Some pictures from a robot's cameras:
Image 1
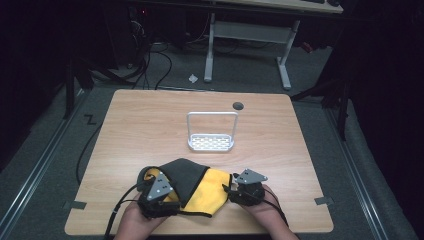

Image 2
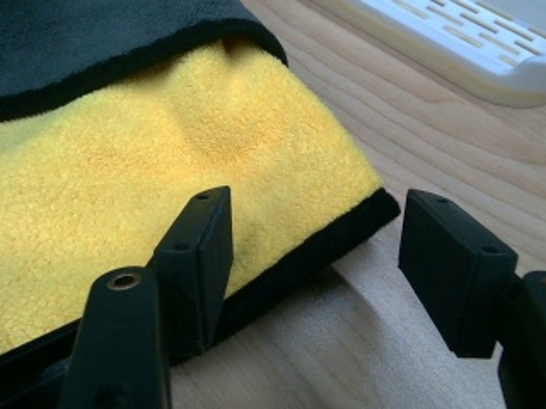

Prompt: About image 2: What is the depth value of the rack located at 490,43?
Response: Roughly 182 mm.

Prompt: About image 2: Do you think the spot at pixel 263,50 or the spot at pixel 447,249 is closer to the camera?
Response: The closer one is the spot at pixel 447,249.

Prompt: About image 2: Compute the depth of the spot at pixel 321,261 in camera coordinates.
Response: Somewhere near 99 mm.

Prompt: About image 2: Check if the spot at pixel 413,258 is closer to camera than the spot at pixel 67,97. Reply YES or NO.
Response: YES

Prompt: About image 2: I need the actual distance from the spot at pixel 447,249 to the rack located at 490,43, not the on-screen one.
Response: It's about 157 mm.

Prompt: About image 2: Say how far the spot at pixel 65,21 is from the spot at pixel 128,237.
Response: My estimate is 127 mm.

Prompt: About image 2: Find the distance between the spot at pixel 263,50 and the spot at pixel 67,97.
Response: Estimated: 77 mm.

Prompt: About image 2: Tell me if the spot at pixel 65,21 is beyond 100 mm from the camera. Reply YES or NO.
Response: YES

